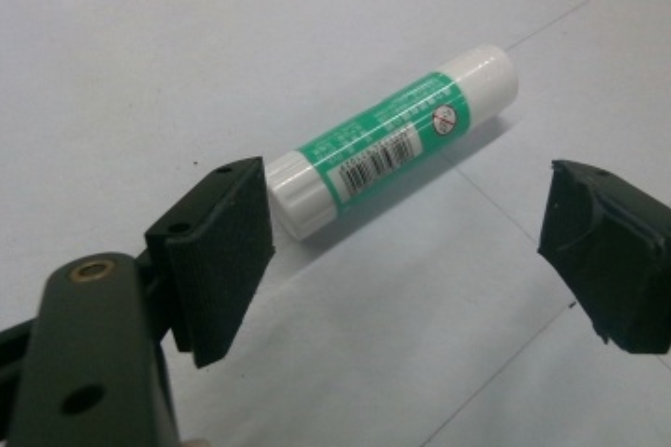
Carrying the white cap at (479, 69) to the glue stick at (355, 159) means a horizontal move to the left in the frame.
the on-screen vertical direction for getting the glue stick at (355, 159) to the white cap at (479, 69) is up
Going from the glue stick at (355, 159) to the green label at (405, 127) in camera left/right, up/down and forward/back terms: 16 millimeters right, 11 millimeters up and 6 millimeters forward.
